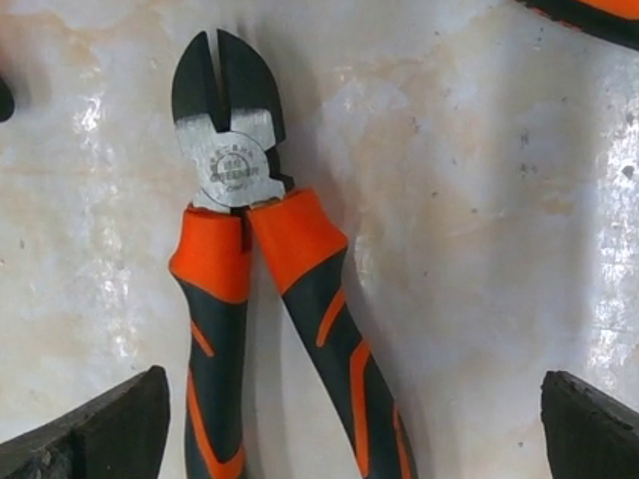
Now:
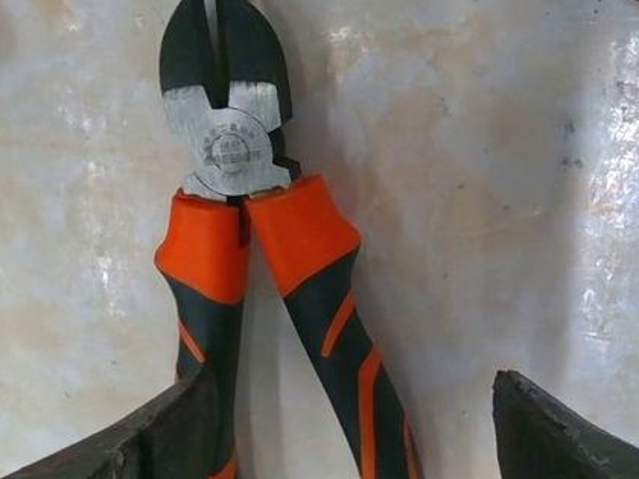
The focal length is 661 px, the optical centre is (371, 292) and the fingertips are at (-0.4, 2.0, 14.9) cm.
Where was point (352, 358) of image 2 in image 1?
[344, 348]
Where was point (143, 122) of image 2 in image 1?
[157, 149]
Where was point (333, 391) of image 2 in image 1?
[329, 381]
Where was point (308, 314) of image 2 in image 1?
[303, 307]
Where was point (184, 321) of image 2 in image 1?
[195, 320]
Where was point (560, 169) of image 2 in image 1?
[519, 175]
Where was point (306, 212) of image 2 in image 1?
[299, 217]
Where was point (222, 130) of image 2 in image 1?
[226, 150]
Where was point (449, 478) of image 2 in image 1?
[439, 464]
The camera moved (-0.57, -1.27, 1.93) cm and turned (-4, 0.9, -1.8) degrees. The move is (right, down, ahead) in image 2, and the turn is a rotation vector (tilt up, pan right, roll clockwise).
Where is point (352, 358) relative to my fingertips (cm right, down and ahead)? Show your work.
Same point in image 1: (344, 348)
Lens distortion: small
Without the rotation = (344, 348) rotated by (4, -0.9, 1.8) degrees = (333, 301)
Parallax in y = 301 - 358 = -57 px
Pixels from centre = 301 - 292 = 9 px
Depth = (focal length * move down - pixels from centre * move ahead) / parallax = (661 * (-1.27) - 9 * 1.93) / (-57) = (-839.47 - 17.37) / (-57) = -856.84 / (-57) = 15.0 cm
Right of the camera = (x - centre x) * depth / focal length = (352 - 371) * 15.0 / 661 = -0.4 cm
Down from the camera = (y - centre y) * depth / focal length = (358 - 292) * 15.0 / 661 = 1.5 cm
From the fingertips = (right, down, depth) - fingertips = (-0.4, 1.5, 15.0) - (-0.4, 2.0, 14.9) = (0.0, -0.5, 0.1) cm
Would the fingertips close on that exact spot? yes
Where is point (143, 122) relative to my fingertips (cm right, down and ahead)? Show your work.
Same point in image 1: (157, 149)
Lens distortion: small
Without the rotation = (157, 149) rotated by (4, -0.9, 1.8) degrees = (147, 92)
Parallax in y = 92 - 122 = -30 px
Pixels from centre = 92 - 292 = -200 px
Depth = (focal length * move down - pixels from centre * move ahead) / parallax = (661 * (-1.27) - (-200) * 1.93) / (-30) = (-839.47 - (-386)) / (-30) = -453.47 / (-30) = 15.1 cm
Right of the camera = (x - centre x) * depth / focal length = (143 - 371) * 15.1 / 661 = -5.2 cm
Down from the camera = (y - centre y) * depth / focal length = (122 - 292) * 15.1 / 661 = -3.9 cm
From the fingertips = (right, down, depth) - fingertips = (-5.2, -3.9, 15.1) - (-0.4, 2.0, 14.9) = (-4.8, -5.9, 0.2) cm
Would the fingertips close on that exact spot? no
